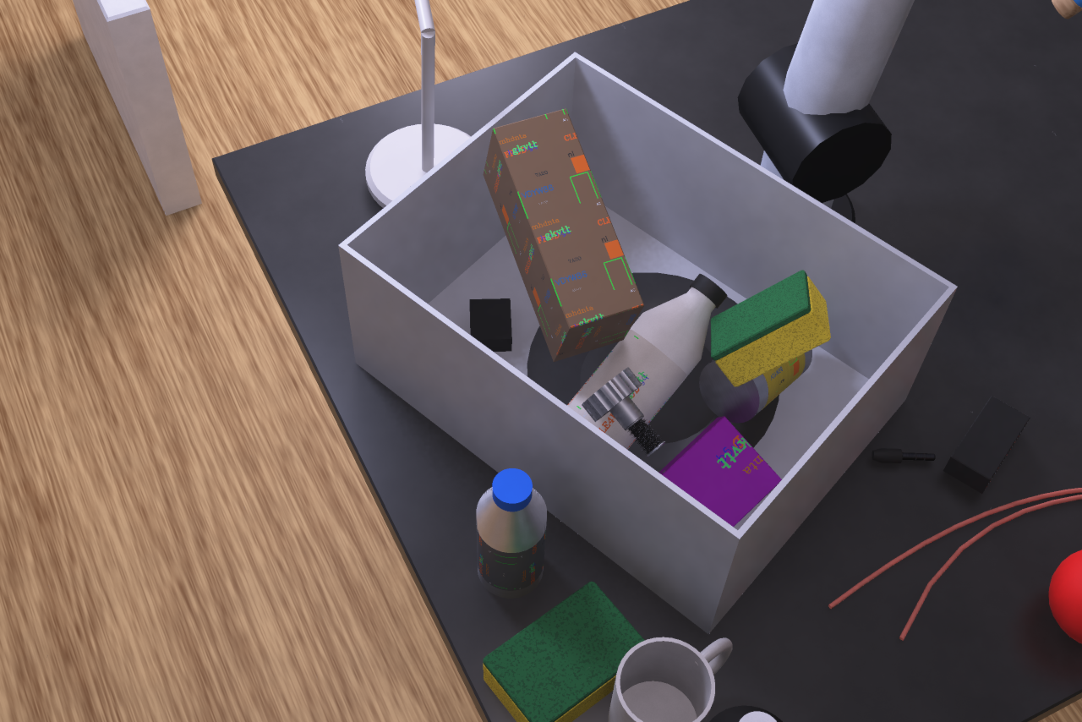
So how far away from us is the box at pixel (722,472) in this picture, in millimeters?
1138

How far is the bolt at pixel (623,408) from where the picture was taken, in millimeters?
1086

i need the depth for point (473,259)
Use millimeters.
1315

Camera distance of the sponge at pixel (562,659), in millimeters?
1059

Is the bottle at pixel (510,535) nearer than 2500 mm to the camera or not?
Yes.

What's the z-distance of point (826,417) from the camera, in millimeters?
1233

